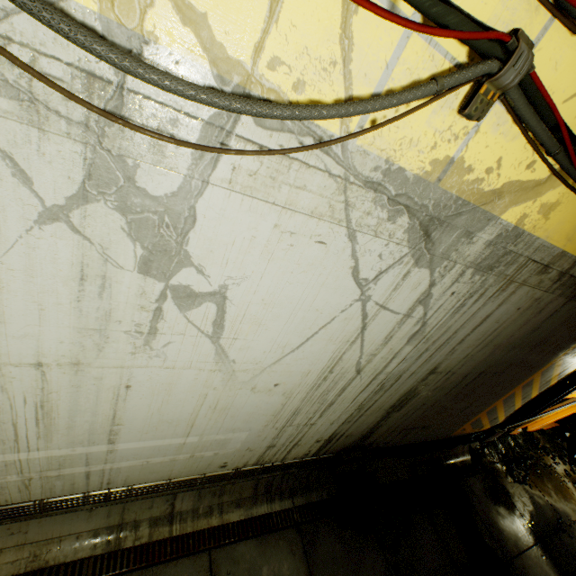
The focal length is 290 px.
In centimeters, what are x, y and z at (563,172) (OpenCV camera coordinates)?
(219, -92, 228)

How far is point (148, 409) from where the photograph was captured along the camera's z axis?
106 inches

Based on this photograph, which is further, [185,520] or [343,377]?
[185,520]

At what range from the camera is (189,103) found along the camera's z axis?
4.30 feet

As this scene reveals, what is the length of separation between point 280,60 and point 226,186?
2.07 ft

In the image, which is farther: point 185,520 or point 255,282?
point 185,520

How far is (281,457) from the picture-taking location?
4.48 meters

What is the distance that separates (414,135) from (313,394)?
2.83 meters

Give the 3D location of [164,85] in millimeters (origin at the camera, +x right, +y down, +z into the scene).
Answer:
(-488, -800, 1135)

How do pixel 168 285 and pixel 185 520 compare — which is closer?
pixel 168 285

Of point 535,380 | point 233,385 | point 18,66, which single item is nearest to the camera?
point 18,66

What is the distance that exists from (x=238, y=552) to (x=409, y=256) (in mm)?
4894

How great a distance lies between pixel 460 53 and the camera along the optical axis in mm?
1504

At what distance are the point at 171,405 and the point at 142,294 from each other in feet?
4.60

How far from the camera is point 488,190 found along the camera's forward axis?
2.17 meters

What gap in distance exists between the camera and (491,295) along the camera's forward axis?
10.4 feet

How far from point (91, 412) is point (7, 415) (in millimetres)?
543

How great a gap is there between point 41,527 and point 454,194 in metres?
5.71

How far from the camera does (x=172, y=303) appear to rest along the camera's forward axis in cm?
200

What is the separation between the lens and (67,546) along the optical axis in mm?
3592

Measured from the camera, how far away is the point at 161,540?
158 inches

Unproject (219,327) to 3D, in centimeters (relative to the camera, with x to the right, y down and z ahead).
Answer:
(-54, 31, 227)

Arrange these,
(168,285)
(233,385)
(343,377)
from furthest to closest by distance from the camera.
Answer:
(343,377)
(233,385)
(168,285)
